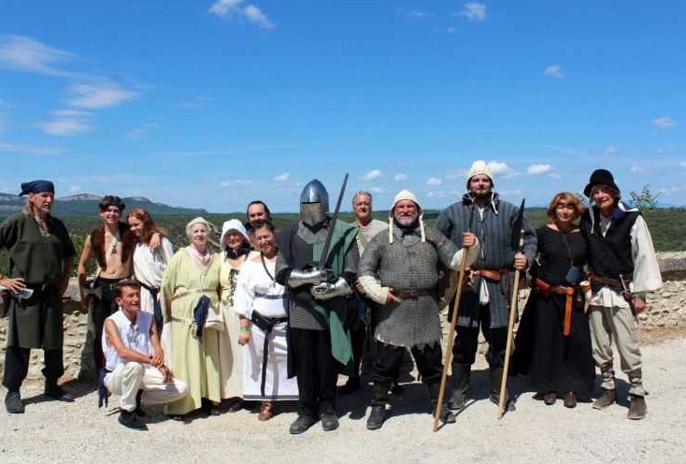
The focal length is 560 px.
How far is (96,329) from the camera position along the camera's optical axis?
15.3 feet

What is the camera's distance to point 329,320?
397 centimetres

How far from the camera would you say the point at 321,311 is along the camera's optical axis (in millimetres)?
3944

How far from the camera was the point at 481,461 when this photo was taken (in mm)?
3473

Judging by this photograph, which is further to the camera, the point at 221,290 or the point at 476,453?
the point at 221,290

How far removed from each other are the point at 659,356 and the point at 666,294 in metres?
1.11

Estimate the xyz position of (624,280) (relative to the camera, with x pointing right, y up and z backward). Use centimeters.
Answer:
(208, -36, -417)

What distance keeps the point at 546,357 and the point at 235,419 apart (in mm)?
2486

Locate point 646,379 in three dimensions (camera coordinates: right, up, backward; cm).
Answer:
(270, -131, -504)

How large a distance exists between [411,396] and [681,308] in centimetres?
389

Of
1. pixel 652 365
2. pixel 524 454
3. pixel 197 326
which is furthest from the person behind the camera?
pixel 652 365

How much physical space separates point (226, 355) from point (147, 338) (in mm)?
630

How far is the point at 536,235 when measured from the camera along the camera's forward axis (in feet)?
14.5

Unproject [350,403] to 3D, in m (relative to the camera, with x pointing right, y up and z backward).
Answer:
(0.06, -1.39, -4.55)

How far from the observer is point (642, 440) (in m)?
3.73

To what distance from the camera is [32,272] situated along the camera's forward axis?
4327 millimetres

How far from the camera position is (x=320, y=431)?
3954 millimetres

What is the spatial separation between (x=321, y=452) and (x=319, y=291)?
103cm

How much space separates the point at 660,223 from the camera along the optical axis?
86.1 feet

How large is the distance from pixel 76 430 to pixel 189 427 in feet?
2.60

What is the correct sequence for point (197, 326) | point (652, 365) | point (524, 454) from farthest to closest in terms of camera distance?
point (652, 365)
point (197, 326)
point (524, 454)

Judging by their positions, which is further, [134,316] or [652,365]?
[652,365]

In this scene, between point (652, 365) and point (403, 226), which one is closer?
point (403, 226)
